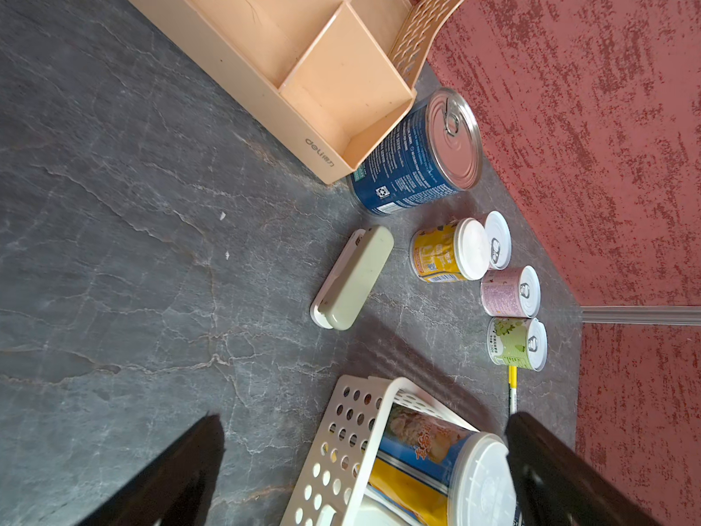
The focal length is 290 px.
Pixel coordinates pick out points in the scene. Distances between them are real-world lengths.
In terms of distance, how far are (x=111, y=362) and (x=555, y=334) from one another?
778 mm

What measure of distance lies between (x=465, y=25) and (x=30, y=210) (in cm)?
50.7

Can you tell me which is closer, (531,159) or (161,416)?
(161,416)

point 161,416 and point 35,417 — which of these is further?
point 161,416

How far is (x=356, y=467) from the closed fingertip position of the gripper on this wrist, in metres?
0.138

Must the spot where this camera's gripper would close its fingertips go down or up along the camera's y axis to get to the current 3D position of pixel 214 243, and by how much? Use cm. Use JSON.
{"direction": "up", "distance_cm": 6.4}

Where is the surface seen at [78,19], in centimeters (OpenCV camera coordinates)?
(-17.3, -14.6, 19.6)

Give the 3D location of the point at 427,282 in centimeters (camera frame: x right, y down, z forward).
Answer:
(10.3, 2.4, 38.8)

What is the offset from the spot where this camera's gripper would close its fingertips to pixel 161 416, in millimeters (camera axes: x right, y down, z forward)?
(-130, 46, 107)

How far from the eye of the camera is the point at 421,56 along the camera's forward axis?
0.280 meters

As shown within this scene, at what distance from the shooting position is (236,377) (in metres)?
0.233

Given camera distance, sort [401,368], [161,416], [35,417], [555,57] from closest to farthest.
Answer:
[35,417] < [161,416] < [401,368] < [555,57]

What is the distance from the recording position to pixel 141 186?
0.682 ft

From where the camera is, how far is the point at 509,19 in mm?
383

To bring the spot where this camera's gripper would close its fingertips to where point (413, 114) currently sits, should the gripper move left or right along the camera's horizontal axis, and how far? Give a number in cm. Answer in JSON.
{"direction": "right", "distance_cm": 5.0}

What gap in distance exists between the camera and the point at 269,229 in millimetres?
261

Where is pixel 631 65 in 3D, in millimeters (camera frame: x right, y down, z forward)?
(370, -243, 367)

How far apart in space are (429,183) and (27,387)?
289 mm

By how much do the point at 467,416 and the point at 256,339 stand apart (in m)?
0.332

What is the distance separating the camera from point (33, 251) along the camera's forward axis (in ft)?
0.573

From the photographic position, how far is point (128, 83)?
0.209 meters

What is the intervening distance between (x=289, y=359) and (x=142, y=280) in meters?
0.123

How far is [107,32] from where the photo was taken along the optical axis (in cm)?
20.4

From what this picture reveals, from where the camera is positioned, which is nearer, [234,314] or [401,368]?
[234,314]

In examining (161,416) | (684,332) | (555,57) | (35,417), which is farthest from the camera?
(684,332)

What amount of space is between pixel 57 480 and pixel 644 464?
97.1 cm

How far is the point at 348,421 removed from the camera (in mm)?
241
